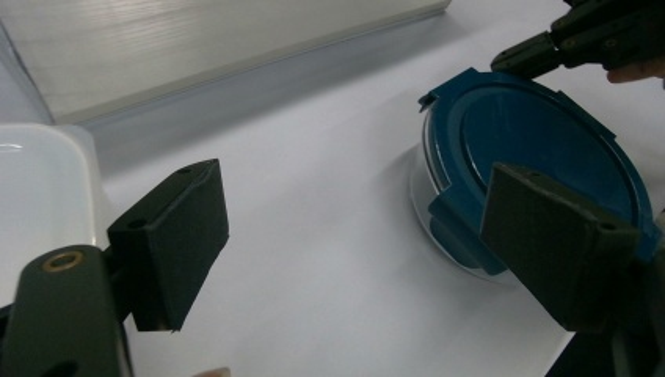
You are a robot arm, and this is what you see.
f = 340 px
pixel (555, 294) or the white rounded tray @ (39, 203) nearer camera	pixel (555, 294)
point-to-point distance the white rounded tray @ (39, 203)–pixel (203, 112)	133 mm
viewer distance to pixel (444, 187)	184 mm
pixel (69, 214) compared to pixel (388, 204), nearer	pixel (69, 214)
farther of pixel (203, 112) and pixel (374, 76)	pixel (374, 76)
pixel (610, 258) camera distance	69 mm
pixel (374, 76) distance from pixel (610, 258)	272 mm
